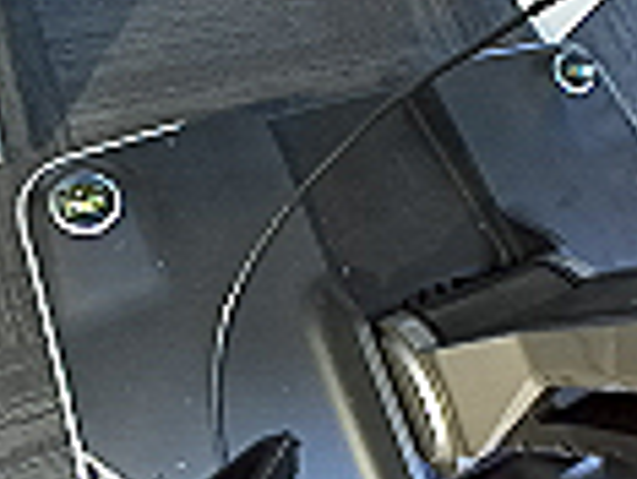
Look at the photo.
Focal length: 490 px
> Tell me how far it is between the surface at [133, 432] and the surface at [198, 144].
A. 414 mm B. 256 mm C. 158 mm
B.
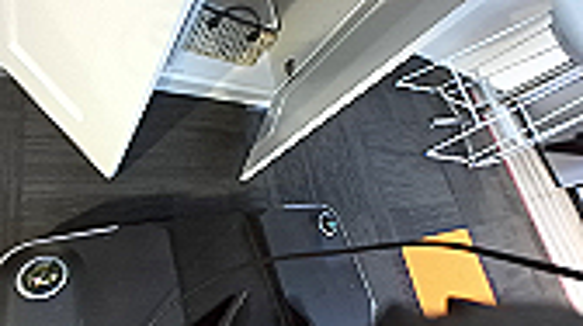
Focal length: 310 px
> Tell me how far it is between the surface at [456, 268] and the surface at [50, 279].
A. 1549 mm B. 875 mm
A.
